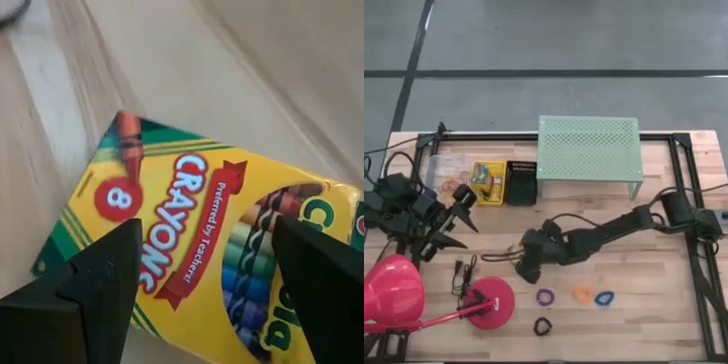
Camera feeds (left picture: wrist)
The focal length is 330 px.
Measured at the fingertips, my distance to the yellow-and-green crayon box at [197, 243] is 1.0 centimetres.
